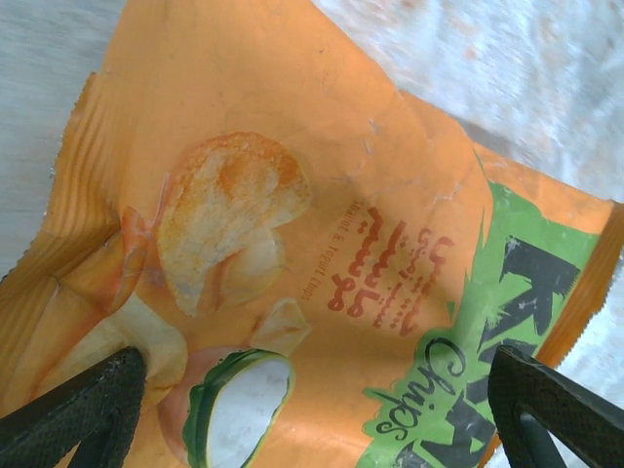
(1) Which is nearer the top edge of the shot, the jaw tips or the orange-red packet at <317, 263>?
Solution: the orange-red packet at <317, 263>
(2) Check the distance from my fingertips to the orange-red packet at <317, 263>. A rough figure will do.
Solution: 3 cm
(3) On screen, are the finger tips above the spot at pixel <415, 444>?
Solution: yes
